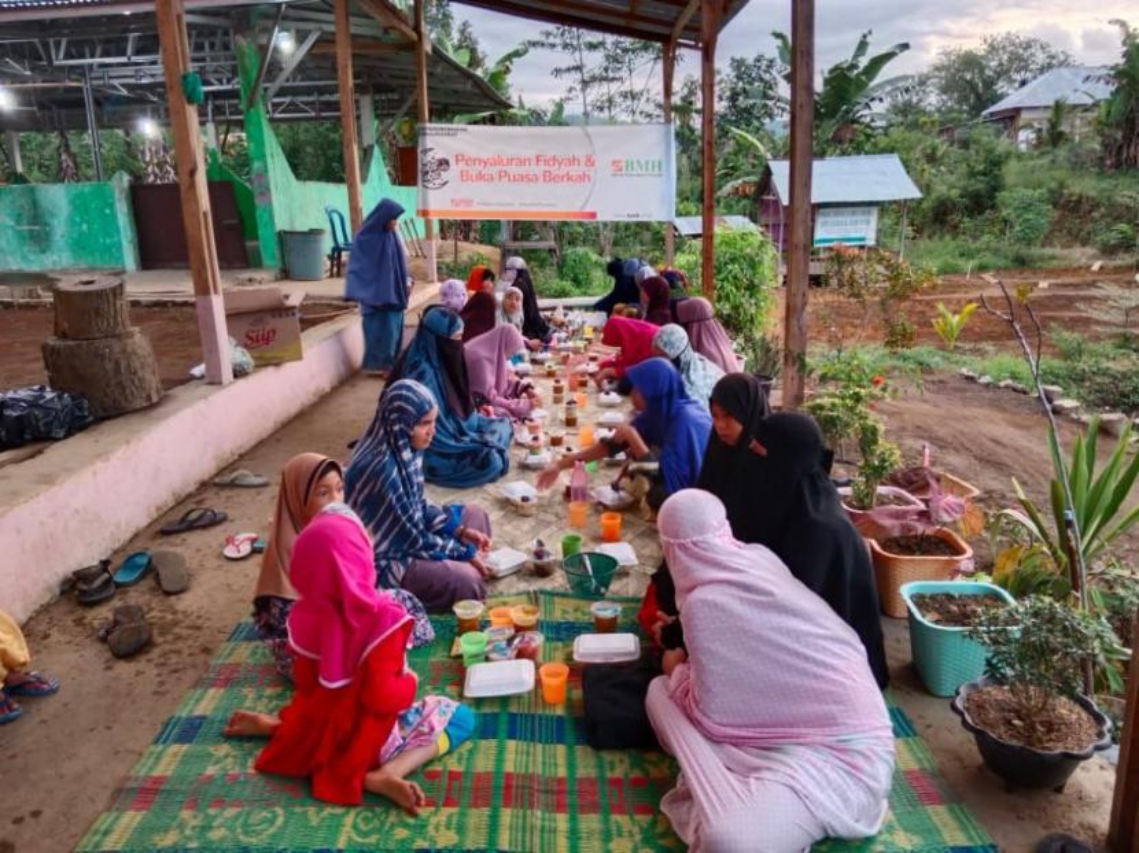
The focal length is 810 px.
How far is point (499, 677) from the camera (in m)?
2.965
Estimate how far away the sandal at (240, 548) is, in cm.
431.2
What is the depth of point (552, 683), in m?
2.924
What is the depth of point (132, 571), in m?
4.113
